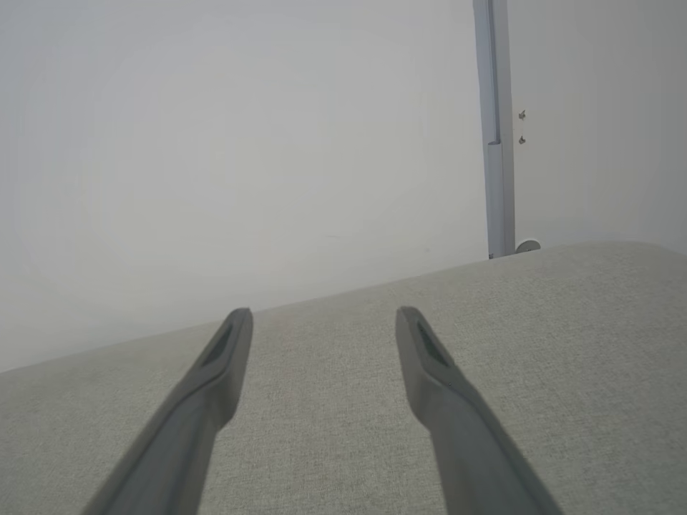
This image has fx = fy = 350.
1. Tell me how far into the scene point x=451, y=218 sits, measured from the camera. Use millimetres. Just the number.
592
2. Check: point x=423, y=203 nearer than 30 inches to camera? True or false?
true
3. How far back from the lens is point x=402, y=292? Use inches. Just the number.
16.1
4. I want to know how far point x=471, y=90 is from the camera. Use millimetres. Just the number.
513
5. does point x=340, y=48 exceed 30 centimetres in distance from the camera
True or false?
true
